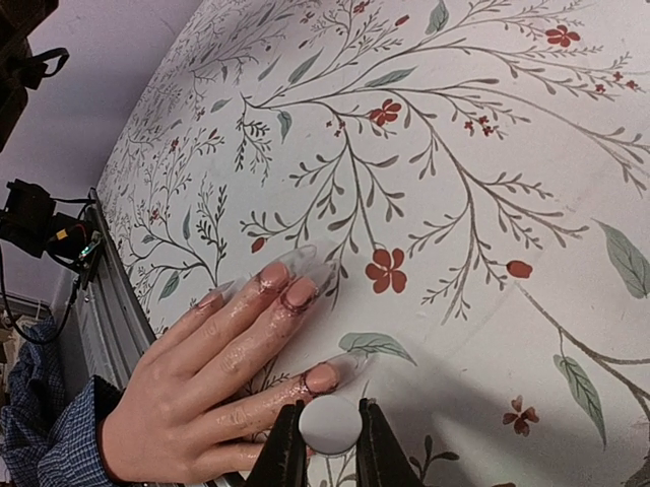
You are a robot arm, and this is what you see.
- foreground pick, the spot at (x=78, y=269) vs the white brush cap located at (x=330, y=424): The white brush cap located at (x=330, y=424)
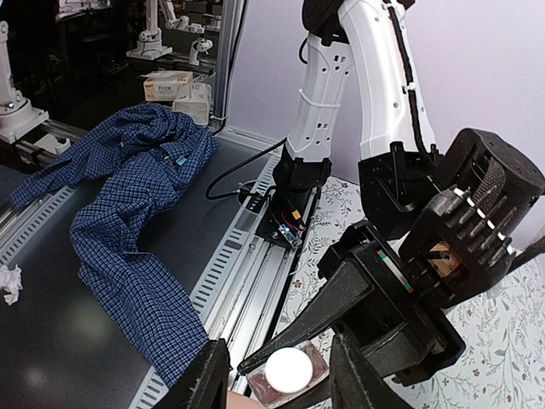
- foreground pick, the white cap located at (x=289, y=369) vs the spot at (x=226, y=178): The white cap located at (x=289, y=369)
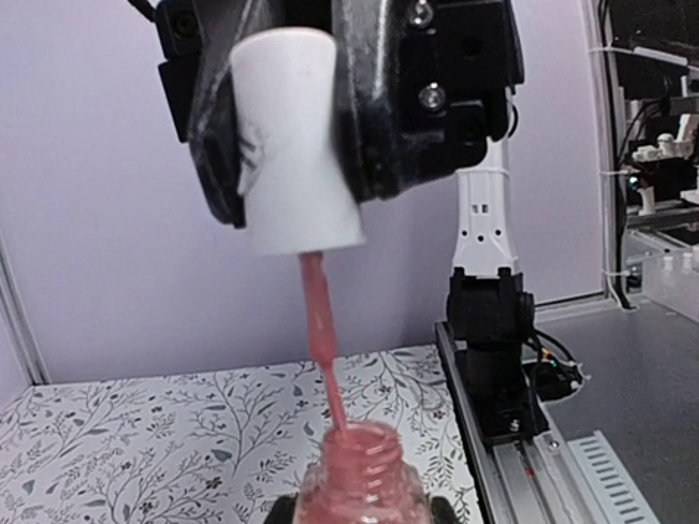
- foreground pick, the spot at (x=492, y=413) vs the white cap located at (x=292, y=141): The white cap located at (x=292, y=141)
